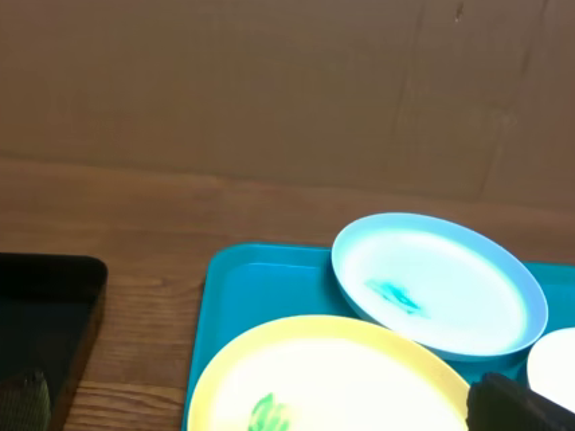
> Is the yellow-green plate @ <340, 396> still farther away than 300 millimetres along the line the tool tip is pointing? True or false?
False.
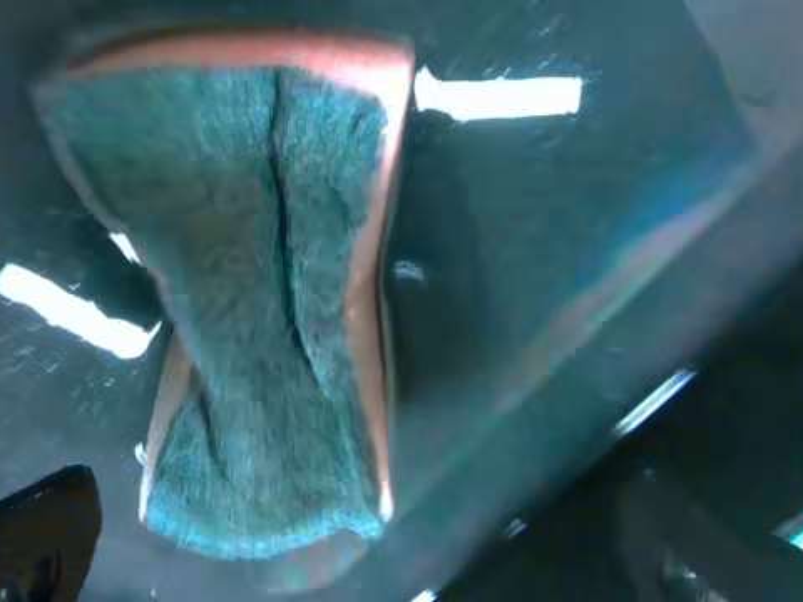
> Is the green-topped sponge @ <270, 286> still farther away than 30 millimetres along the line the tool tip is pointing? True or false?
False.
